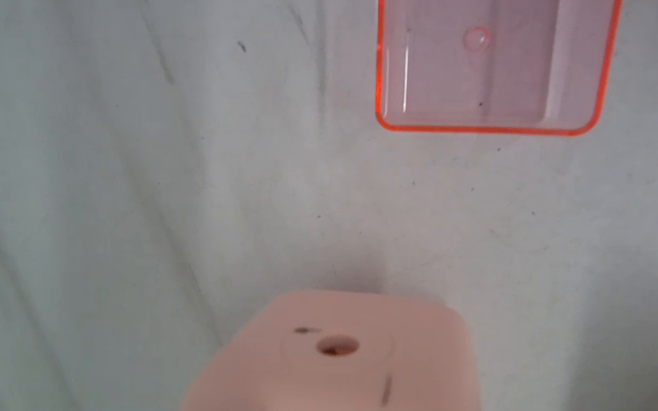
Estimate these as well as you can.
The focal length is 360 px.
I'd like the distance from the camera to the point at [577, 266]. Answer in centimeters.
It's roughly 10.6 centimeters from the lens.
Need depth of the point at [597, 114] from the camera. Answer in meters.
It's about 0.101 meters away.
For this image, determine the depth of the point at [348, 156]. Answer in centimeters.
11.8 centimeters or so.
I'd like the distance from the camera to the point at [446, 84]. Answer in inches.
I'd say 4.3 inches.
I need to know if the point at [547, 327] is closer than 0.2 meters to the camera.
Yes.
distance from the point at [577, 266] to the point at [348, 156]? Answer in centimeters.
It's about 7.6 centimeters.
